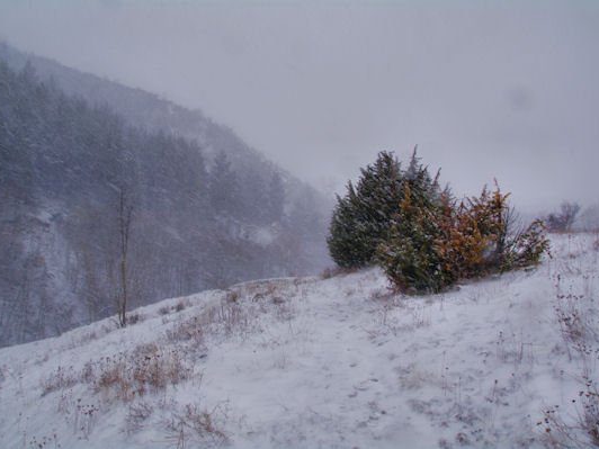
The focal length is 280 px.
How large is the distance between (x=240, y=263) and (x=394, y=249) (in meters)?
62.9

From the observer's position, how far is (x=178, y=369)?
4646 mm

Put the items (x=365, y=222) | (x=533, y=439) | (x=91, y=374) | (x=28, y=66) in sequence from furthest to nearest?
(x=28, y=66), (x=365, y=222), (x=91, y=374), (x=533, y=439)

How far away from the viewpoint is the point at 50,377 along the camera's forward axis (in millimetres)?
7031

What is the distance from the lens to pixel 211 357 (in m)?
5.34

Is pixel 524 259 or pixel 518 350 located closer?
pixel 518 350

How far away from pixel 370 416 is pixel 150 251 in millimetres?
57623

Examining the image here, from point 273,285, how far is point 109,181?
2351 inches

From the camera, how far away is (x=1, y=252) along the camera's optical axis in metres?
36.6

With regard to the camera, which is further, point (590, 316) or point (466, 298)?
point (466, 298)

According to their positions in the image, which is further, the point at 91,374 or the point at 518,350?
the point at 91,374

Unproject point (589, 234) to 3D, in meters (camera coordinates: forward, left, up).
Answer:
(7.73, -7.81, -0.28)

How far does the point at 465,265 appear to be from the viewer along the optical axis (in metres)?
6.72

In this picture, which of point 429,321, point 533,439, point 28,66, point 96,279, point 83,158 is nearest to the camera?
point 533,439

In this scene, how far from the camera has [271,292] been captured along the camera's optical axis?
39.3 ft

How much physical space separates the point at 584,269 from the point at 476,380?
3559 millimetres

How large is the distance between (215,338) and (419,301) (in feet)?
15.4

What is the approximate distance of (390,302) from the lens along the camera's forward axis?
690cm

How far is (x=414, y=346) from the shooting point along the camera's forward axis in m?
4.41

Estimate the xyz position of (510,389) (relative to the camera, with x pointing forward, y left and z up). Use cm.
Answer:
(304, -225, -177)

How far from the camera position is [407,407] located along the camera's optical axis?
10.5ft

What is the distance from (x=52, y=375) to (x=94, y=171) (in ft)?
211

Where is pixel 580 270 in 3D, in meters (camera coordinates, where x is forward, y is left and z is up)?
(4.99, -4.89, -0.81)
